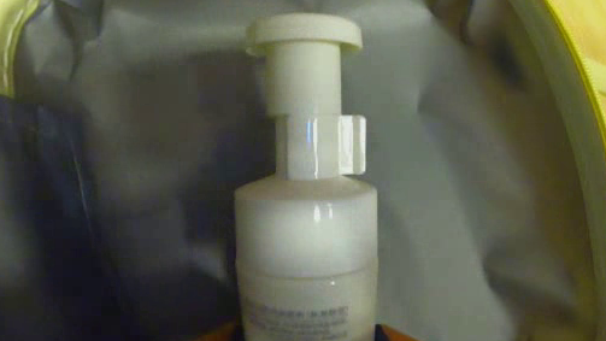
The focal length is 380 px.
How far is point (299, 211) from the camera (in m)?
0.09
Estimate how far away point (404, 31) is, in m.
0.17
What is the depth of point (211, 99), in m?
0.14
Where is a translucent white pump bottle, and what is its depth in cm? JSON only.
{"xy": [305, 211], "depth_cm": 8.9}
